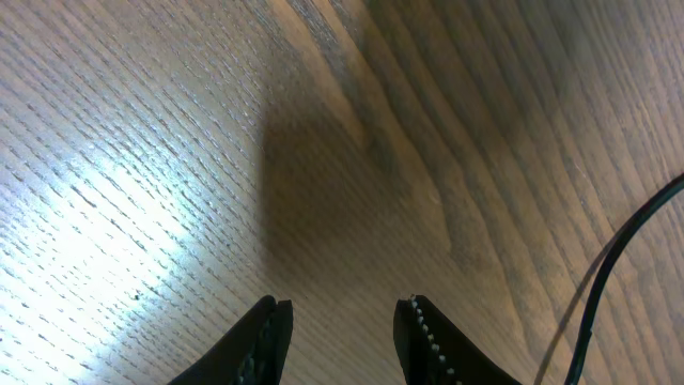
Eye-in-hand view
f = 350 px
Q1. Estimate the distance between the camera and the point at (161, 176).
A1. Roughly 0.11m.

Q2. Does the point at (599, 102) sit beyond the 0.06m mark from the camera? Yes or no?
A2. Yes.

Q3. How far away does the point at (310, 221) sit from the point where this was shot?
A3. Roughly 0.13m.

